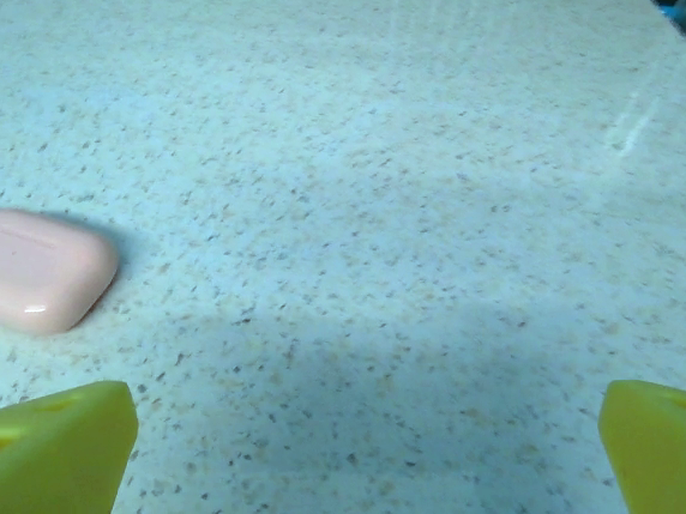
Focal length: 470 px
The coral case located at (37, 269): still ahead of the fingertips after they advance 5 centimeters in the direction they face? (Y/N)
Y
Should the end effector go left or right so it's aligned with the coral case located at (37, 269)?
left
